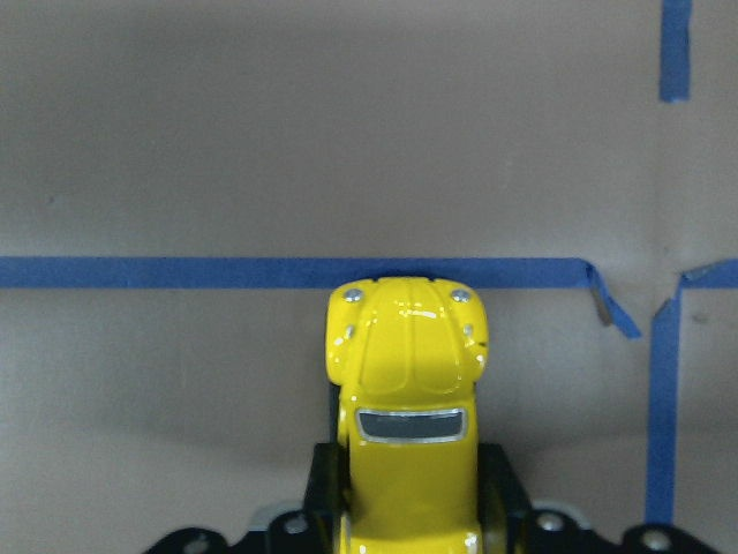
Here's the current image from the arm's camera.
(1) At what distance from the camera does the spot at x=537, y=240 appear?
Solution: 17.7cm
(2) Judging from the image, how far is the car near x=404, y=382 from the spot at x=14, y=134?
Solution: 14.5cm
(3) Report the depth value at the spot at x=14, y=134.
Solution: 16.9cm
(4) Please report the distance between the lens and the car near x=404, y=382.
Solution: 14.1cm
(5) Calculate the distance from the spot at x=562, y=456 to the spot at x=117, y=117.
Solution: 18.5cm
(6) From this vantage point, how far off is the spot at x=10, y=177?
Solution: 17.0cm
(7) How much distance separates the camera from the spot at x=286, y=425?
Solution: 17.9cm
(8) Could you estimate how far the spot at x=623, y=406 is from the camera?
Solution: 18.2cm
